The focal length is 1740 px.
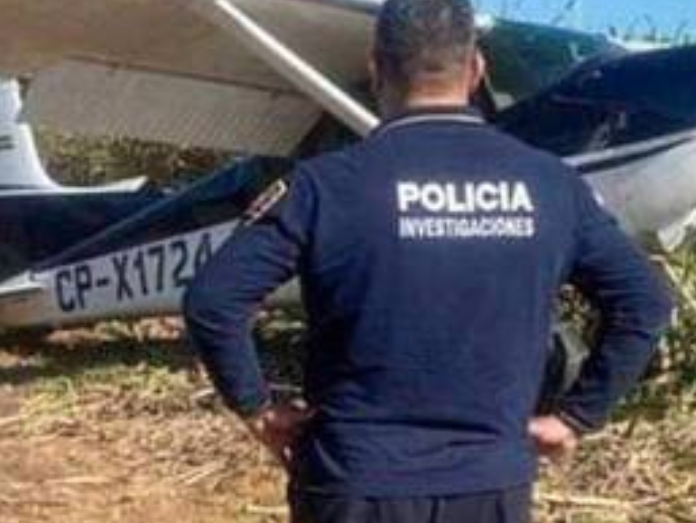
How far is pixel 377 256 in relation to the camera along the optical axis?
291 cm

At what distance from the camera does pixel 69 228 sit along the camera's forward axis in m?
10.7

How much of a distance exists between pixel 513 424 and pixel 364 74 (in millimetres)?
6961

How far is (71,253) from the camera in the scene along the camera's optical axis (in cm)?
1039

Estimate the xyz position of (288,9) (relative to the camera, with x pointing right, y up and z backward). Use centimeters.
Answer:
(-31, 131, -899)

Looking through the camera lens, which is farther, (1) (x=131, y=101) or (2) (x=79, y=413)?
(1) (x=131, y=101)

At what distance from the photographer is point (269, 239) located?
298 cm

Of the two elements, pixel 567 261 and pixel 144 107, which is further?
pixel 144 107

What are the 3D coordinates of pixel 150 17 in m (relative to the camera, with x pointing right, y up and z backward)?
(-1.05, 1.30, -9.24)

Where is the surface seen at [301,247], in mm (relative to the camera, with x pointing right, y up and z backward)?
(-79, 23, -2960)

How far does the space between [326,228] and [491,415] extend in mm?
433

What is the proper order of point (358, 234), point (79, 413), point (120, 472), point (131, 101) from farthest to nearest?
point (131, 101)
point (79, 413)
point (120, 472)
point (358, 234)

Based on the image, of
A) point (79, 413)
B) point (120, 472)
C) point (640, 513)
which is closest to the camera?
point (640, 513)

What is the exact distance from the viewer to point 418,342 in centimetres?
293

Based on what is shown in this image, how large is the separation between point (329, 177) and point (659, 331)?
2.27ft

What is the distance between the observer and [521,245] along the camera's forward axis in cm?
297

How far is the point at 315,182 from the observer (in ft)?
9.71

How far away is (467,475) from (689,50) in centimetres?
521

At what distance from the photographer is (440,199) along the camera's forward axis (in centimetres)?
292

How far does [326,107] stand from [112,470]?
247 centimetres

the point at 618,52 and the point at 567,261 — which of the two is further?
the point at 618,52

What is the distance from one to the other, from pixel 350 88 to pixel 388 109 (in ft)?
22.8

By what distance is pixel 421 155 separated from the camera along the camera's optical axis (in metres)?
2.95
